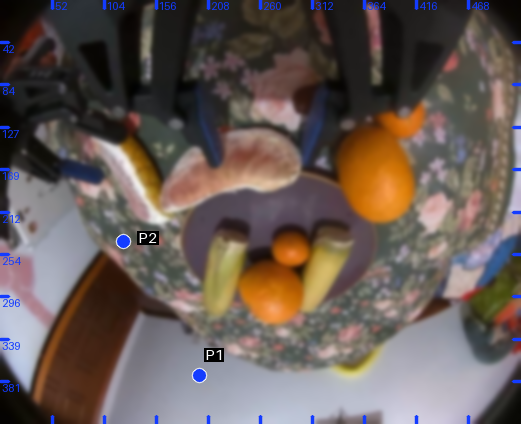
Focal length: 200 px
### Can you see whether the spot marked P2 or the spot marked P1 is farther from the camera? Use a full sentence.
Of the spot marked P2 and the spot marked P1, the one with the larger depth is the spot marked P1.

